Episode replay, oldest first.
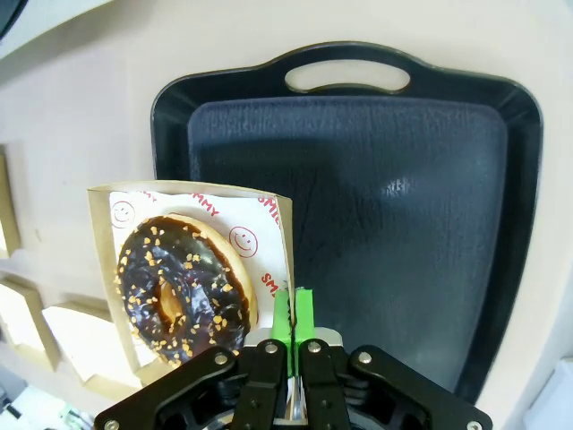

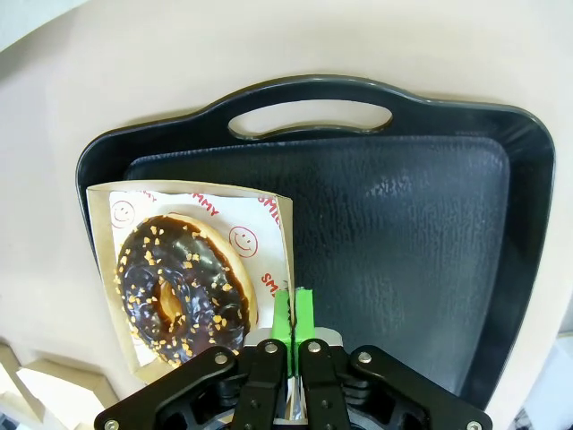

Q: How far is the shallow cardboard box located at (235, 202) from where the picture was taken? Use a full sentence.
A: Seen from the camera, the shallow cardboard box located at (235, 202) lies at a depth of 0.15m.
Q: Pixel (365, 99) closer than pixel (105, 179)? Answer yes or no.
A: yes
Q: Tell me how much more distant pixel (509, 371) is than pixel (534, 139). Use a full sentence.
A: The depth gap between pixel (534, 139) and the farther pixel (509, 371) is 0.09m.
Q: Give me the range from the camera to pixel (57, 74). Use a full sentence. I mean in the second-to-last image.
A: Judging by eye, pixel (57, 74) is 0.25m from the camera.
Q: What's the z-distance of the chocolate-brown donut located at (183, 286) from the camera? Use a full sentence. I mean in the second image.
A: The camera is separated from the chocolate-brown donut located at (183, 286) by 0.15m.
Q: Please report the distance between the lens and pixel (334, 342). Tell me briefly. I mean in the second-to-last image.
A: Pixel (334, 342) appears at a camera distance of 0.11m.
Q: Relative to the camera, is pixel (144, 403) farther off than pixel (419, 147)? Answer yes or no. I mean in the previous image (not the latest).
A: no
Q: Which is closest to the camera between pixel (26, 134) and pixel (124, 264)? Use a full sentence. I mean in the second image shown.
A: Comparing pixel (26, 134) and pixel (124, 264), the smaller distance from the camera belongs to pixel (124, 264).
